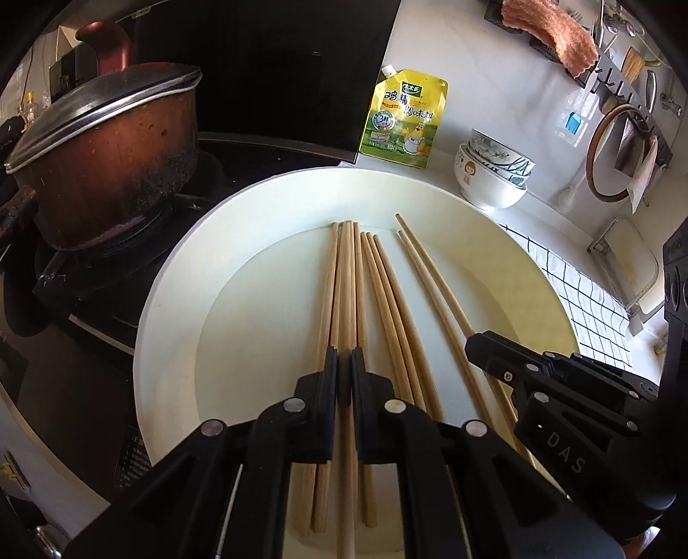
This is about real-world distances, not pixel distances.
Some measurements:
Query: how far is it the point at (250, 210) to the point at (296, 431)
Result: about 5.7 inches
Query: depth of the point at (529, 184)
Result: about 16.7 inches
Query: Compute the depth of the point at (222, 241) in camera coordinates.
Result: about 6.1 inches
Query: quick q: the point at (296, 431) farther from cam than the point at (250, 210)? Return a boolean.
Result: false
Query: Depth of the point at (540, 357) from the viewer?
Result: about 4.3 inches
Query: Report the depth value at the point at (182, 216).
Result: about 7.2 inches
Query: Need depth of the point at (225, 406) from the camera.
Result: about 5.1 inches
